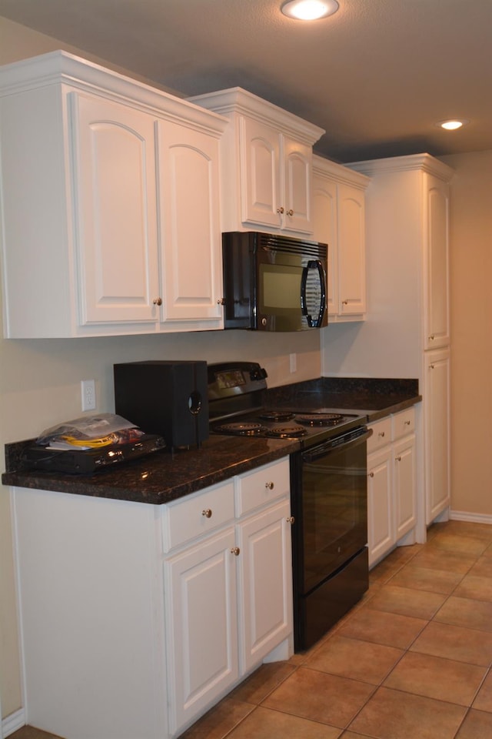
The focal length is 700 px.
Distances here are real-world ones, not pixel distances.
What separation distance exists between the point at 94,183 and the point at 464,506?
3491mm

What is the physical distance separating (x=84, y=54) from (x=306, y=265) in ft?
4.41

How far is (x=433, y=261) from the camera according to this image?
4.32 m

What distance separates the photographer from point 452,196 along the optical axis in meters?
4.61

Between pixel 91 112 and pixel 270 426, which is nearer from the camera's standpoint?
pixel 91 112

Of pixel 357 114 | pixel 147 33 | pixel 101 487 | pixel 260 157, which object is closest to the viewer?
pixel 101 487

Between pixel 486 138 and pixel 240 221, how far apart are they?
6.89 ft

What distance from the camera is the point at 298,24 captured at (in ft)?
8.18

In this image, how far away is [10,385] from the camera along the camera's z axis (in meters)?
2.36

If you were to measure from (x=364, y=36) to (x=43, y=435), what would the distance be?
1.87m

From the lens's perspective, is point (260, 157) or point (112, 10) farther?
point (260, 157)

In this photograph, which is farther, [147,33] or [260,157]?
[260,157]

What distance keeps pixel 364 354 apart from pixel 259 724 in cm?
249

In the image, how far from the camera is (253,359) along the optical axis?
3.78m

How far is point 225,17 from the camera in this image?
7.95 ft

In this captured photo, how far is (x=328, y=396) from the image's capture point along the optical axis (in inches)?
172

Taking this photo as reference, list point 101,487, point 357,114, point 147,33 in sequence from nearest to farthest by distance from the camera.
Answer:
1. point 101,487
2. point 147,33
3. point 357,114

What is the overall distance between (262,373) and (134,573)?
1.68 meters

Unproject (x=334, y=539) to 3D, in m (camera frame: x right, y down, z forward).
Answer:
(0.39, 0.75, 3.10)

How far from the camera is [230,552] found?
2.42m

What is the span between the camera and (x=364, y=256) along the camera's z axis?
4.29 metres

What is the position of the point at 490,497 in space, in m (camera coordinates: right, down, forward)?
(1.62, 0.85, 4.63)

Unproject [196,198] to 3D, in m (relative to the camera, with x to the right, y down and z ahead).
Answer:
(-0.19, -0.66, 2.72)
